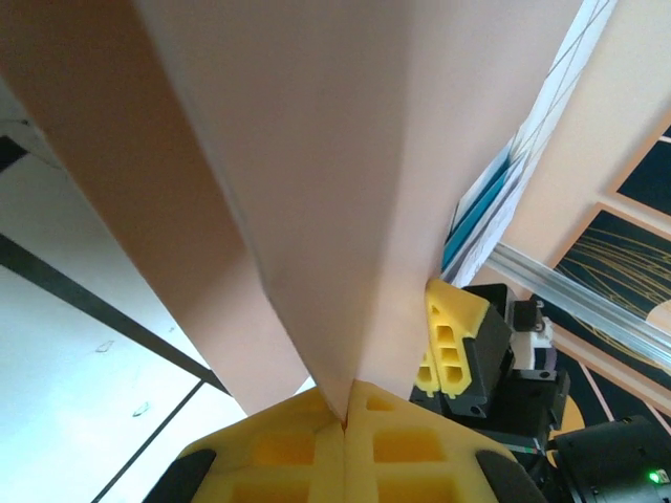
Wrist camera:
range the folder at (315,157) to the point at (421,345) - 17.1 centimetres
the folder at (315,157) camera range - 8.9 centimetres
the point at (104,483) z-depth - 12.3 centimetres
